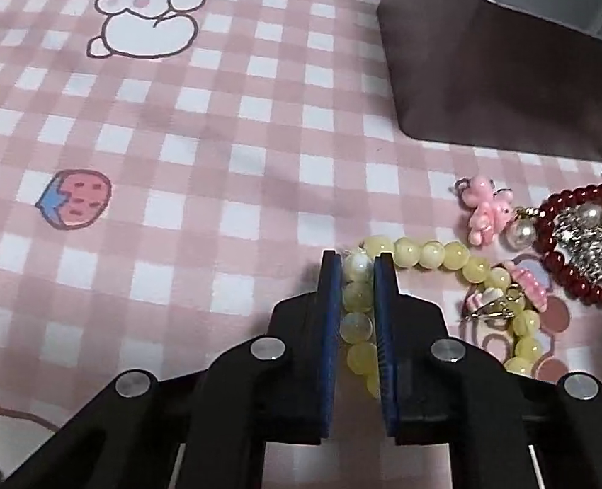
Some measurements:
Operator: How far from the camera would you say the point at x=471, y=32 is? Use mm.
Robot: 117 mm
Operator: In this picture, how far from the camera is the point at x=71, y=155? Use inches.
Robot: 5.3 in
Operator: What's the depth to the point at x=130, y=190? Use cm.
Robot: 13.4 cm
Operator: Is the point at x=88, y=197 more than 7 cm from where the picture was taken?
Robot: yep
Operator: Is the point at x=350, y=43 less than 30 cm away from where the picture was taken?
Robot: yep
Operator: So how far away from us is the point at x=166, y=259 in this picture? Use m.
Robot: 0.127 m
